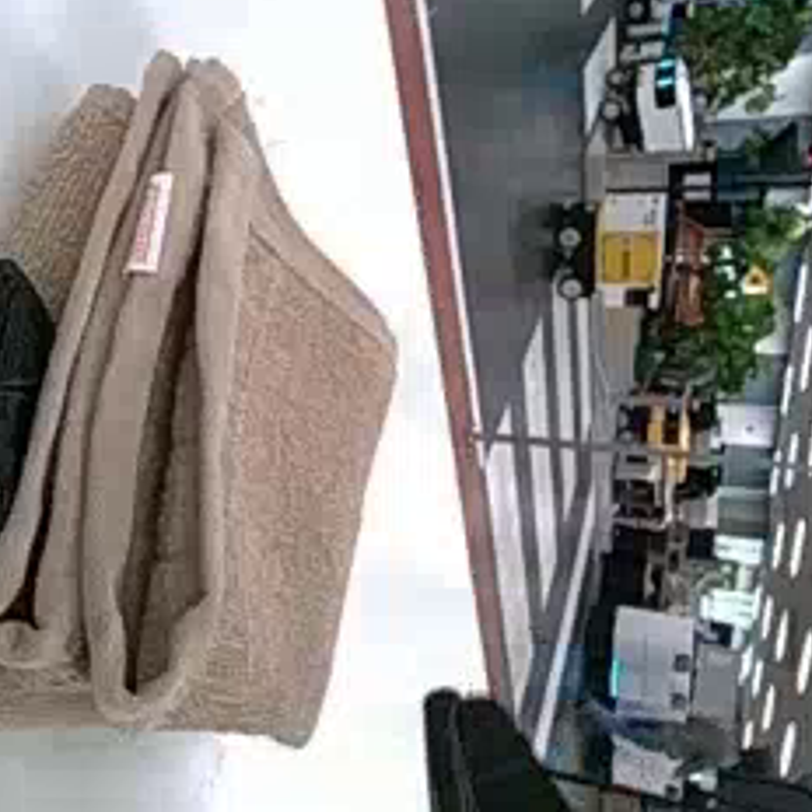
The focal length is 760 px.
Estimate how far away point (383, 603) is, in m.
0.48
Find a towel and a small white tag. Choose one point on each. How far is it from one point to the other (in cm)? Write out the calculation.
Towel: at (134, 610), depth ≈ 19.5 cm
Small white tag: at (145, 257), depth ≈ 19.7 cm
Difference in the image plane ≈ 9.2 cm
Depth difference = 19.7 - 19.5 = 0.2 cm
Straight-line distance = √(difference in the image plane² + depth difference²) = √(9.2² + 0.2²) = 9.2 cm
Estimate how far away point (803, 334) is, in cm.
775.9
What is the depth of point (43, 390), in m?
0.19
